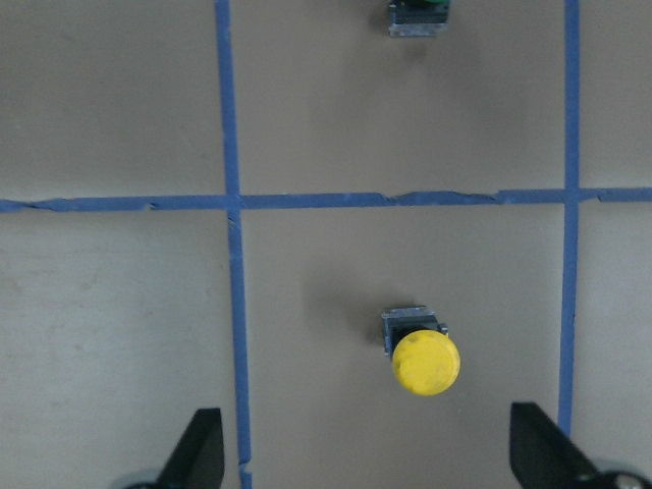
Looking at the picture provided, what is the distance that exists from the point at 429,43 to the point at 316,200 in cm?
13.1

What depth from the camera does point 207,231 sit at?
0.334 m

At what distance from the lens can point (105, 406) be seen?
1.147 feet

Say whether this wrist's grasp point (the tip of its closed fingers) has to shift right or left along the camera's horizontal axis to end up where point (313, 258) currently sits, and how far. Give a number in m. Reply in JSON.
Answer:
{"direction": "left", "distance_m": 0.024}

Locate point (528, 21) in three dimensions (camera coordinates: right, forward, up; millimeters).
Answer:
(132, 315, 148)

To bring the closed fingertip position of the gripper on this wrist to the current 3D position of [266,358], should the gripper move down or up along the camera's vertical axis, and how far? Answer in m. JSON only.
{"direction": "down", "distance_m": 0.025}

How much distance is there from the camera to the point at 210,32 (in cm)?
31.9

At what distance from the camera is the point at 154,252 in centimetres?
33.6

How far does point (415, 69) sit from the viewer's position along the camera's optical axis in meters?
0.320

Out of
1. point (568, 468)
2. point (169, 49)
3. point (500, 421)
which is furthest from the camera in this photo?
point (500, 421)

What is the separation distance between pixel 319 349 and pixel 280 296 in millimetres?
48

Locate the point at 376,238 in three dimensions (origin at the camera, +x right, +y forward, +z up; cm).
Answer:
(3.1, 33.3, 0.2)

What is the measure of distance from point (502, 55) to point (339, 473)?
0.321 metres

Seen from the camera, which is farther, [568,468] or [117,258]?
[117,258]

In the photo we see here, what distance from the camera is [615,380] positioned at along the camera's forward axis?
341mm

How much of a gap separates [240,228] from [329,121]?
97mm

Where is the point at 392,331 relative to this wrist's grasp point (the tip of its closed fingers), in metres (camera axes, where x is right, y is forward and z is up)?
(0.027, 0.137, 0.003)

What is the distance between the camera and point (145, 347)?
0.344m

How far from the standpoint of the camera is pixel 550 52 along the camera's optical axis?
0.317 meters

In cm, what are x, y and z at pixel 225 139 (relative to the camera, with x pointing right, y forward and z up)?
(-7.4, 32.7, 7.1)

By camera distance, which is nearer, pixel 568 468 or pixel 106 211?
pixel 568 468

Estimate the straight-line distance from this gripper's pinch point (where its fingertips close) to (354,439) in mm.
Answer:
209

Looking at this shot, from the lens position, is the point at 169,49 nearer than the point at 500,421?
Yes

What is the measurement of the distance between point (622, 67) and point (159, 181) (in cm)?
32.8

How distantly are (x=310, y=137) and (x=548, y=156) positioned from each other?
16.5 cm

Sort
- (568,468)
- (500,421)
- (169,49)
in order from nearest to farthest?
(568,468) → (169,49) → (500,421)

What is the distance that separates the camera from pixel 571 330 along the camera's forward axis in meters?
0.338
